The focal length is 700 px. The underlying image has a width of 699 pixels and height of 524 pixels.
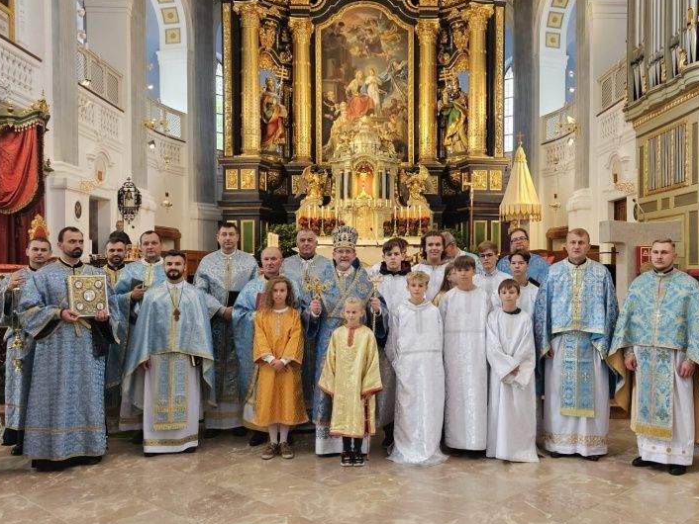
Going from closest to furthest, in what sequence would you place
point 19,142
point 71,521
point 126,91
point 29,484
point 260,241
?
1. point 71,521
2. point 29,484
3. point 19,142
4. point 126,91
5. point 260,241

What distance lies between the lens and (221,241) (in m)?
6.51

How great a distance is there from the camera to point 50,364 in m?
5.52

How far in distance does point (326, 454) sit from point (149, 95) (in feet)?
50.3

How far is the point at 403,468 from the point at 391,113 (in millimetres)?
16657

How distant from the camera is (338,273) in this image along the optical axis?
242 inches

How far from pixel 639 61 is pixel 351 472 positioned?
9.89 metres

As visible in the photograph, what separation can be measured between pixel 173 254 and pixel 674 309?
4.01m

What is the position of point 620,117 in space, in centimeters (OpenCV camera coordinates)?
(554, -297, 1387)

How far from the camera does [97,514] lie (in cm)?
441

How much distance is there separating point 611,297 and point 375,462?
233 centimetres

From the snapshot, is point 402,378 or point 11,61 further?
point 11,61

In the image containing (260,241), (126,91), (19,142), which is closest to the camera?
(19,142)

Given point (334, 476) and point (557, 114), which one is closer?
point (334, 476)

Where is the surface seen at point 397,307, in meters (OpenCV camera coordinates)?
(0.40, 0.38, 5.74)

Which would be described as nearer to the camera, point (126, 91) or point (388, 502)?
point (388, 502)

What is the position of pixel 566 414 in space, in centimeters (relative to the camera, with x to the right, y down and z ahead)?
(175, 123, 551)

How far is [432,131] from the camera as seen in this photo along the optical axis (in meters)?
20.4

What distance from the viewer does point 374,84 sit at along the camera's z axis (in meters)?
20.7

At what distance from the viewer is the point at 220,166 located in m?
19.9

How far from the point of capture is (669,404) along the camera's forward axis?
5057 millimetres

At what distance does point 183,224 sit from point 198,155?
2.05 metres

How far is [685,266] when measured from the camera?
401 inches
